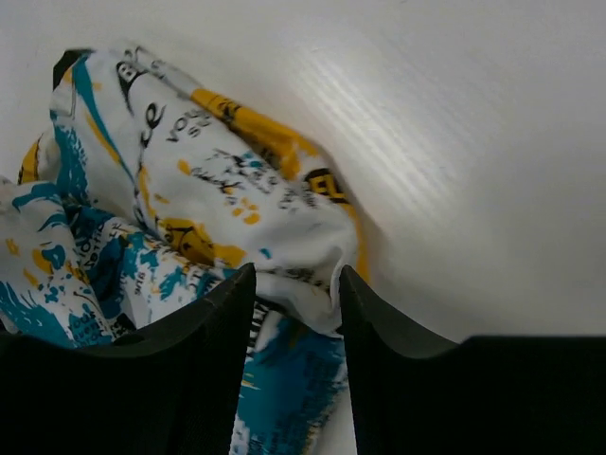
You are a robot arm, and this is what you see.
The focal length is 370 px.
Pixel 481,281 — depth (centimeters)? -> 16 cm from the camera.
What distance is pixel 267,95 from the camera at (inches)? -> Approximately 7 in.
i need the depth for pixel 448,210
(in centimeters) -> The depth is 16 cm.
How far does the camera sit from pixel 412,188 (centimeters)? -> About 16 cm from the camera.
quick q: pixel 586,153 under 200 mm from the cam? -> yes
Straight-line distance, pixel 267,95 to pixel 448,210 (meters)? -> Best guess: 0.10 m.
